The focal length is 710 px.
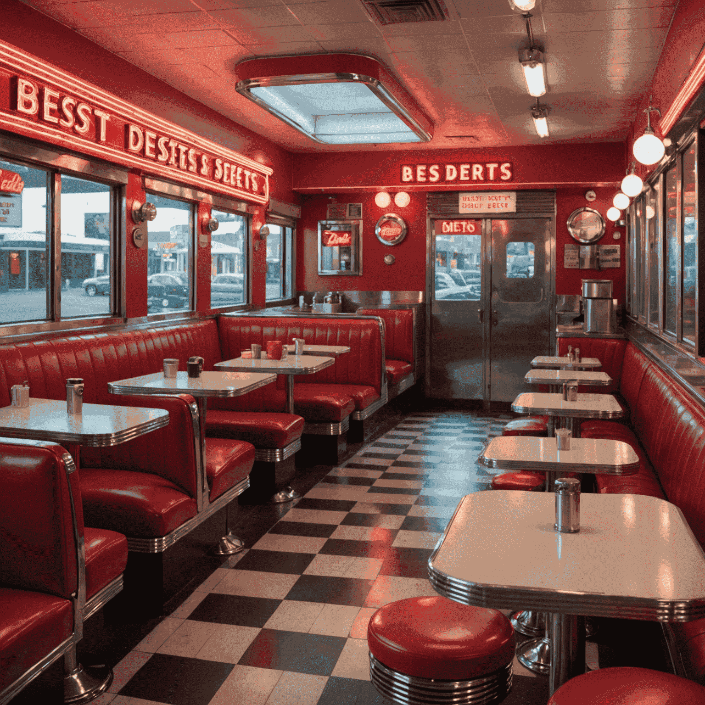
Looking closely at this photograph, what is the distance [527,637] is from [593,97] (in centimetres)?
501

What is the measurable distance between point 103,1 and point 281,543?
344 cm

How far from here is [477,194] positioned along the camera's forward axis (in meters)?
8.88

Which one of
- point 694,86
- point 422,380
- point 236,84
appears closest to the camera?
point 694,86

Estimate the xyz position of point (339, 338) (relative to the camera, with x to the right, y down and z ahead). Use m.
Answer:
(-0.12, -0.13, 6.79)

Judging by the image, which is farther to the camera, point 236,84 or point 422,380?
point 422,380

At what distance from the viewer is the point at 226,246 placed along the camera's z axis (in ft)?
24.9

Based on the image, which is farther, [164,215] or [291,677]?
[164,215]

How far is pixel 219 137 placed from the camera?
22.9 feet

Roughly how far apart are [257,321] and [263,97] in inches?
80.2

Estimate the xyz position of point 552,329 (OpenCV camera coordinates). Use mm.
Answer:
(2500, -284, 8844)

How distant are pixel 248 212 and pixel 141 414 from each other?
4990mm

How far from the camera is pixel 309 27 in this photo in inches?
186

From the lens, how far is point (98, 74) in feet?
16.8

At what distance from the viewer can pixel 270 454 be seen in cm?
494

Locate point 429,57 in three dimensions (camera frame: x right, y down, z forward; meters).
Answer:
(0.58, -2.21, 5.29)

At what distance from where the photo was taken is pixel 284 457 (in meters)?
5.01

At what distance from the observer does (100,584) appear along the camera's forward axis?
8.75 feet

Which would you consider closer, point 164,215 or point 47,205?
point 47,205

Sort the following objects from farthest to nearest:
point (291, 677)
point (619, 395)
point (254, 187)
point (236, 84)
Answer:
point (254, 187) → point (619, 395) → point (236, 84) → point (291, 677)

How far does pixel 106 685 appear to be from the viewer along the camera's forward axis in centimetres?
261

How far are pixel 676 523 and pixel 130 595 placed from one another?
2424 mm

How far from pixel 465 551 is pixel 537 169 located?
7451 mm
